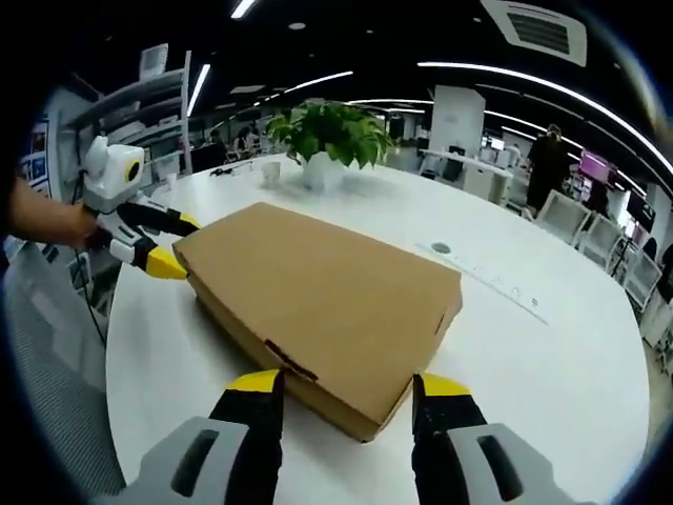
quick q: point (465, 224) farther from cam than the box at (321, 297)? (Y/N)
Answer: Y
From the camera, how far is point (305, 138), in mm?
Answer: About 531 millimetres
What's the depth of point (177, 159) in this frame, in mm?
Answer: About 1490 millimetres
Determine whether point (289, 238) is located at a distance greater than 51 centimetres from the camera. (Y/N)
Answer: N
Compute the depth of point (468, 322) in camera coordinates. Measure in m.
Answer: About 0.255 metres
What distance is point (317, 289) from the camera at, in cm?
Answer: About 15.4 centimetres
